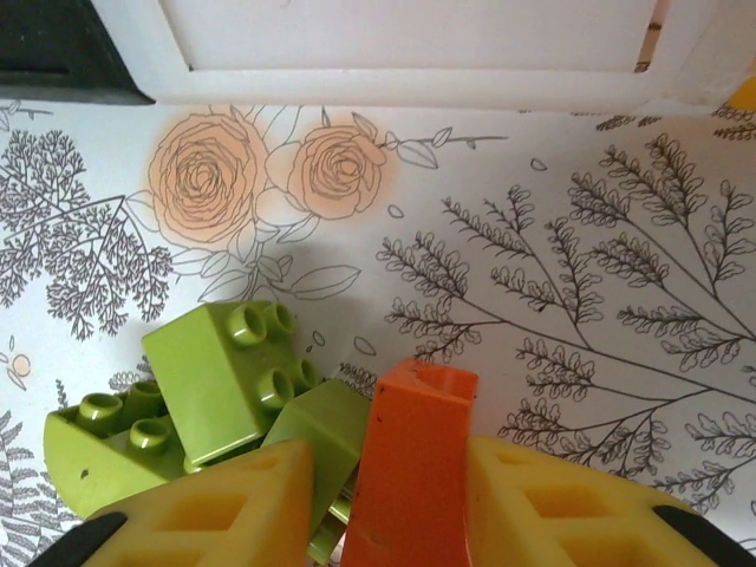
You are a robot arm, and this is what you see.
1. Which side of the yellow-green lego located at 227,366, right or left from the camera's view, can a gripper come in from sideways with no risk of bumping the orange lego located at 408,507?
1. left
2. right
1.
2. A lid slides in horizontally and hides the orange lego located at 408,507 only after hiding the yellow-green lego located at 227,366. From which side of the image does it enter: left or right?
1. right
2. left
2.
